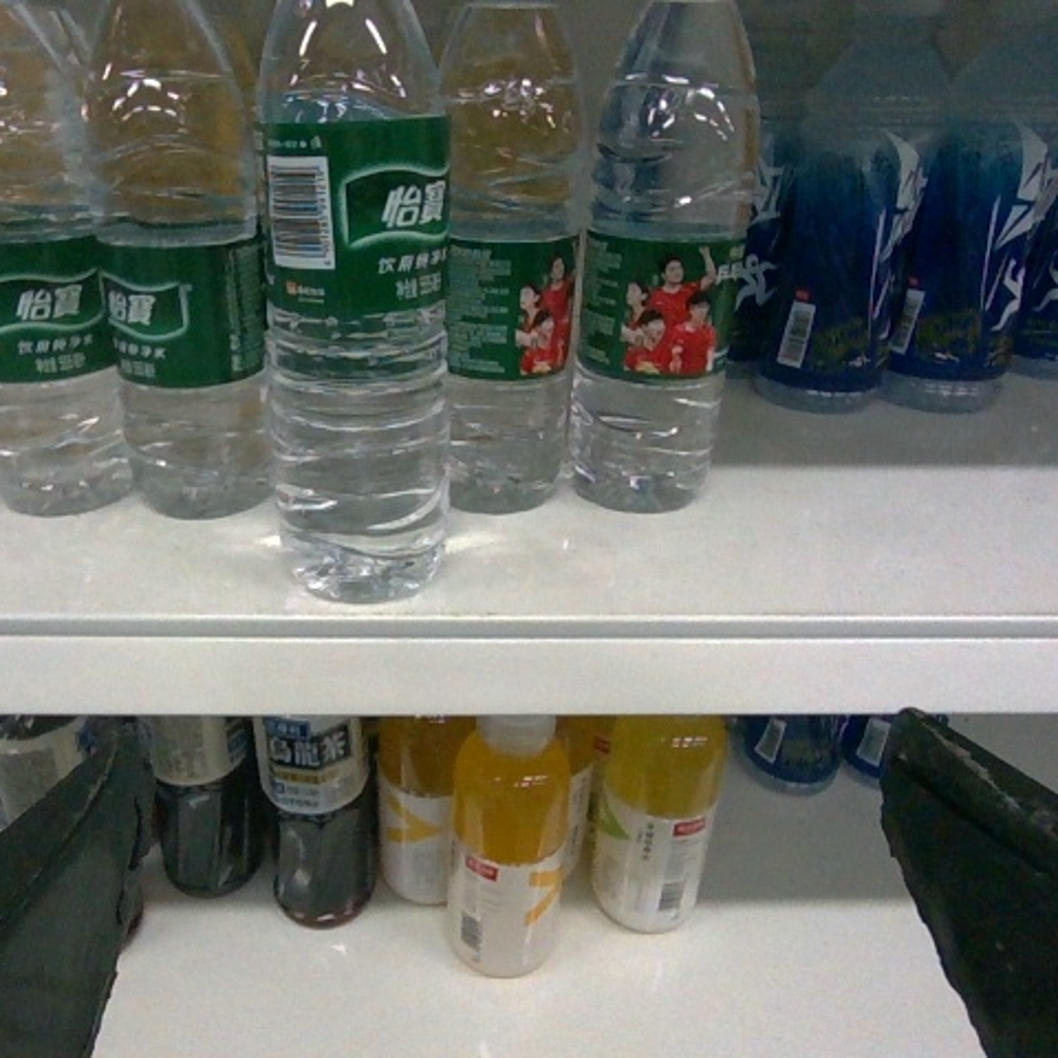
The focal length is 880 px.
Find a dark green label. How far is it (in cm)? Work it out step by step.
Location: (181, 303)
Endpoints: (181, 248), (187, 387)
Apparent span = √((187 - 181)² + (387 - 248)²) = 139 px
Physical span ≈ 5.2 cm
Depth = focal length × physical span / apparent span = 880 × 5.2 / 139 = 32.9 cm
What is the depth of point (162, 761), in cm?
50.2
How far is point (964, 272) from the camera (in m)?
0.473
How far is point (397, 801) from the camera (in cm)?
51.0
